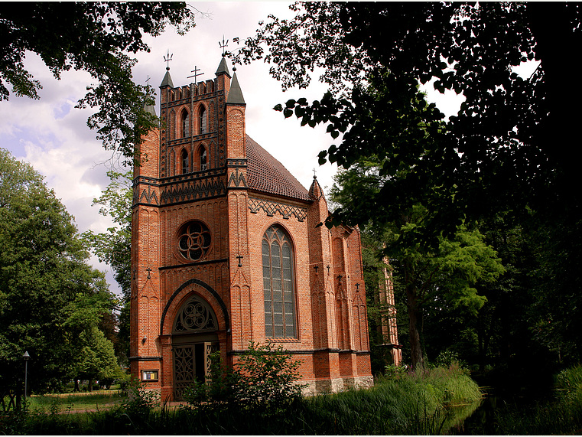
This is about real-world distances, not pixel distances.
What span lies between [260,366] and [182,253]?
11.7 meters

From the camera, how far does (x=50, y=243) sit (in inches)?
1069

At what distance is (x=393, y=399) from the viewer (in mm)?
13242

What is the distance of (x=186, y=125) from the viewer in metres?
22.8

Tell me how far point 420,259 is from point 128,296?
54.3 feet

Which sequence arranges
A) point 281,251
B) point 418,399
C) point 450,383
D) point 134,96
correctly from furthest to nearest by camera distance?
point 281,251 → point 450,383 → point 418,399 → point 134,96

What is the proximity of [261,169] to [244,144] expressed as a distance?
213 cm

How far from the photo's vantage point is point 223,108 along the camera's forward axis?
72.9ft

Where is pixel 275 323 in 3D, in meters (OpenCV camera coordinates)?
(-0.67, 4.52, 20.50)

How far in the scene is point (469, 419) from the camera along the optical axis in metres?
14.3

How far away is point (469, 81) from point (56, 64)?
8.92 metres

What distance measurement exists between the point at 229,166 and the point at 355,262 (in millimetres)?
9196

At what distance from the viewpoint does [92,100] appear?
38.6 ft

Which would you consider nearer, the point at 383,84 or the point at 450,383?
the point at 383,84

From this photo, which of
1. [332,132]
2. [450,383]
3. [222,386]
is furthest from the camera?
[450,383]

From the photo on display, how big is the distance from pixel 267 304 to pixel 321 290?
274 centimetres

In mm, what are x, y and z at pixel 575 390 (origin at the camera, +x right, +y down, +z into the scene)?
(7180, 4347, 12209)

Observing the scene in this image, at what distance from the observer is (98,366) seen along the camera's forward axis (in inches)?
1206

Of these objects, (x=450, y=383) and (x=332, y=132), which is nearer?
(x=332, y=132)

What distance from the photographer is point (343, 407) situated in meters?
11.1

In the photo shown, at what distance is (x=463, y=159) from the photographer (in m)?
8.58

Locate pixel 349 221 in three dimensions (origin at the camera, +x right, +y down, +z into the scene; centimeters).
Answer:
(113, 6, 927)
